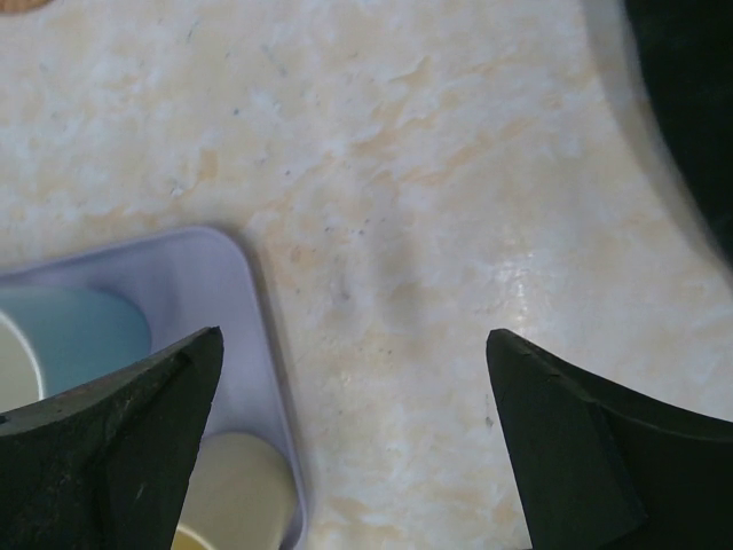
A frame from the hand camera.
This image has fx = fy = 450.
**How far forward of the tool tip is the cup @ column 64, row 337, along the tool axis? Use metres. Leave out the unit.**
0.032

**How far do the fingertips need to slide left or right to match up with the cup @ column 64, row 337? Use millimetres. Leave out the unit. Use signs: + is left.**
+136

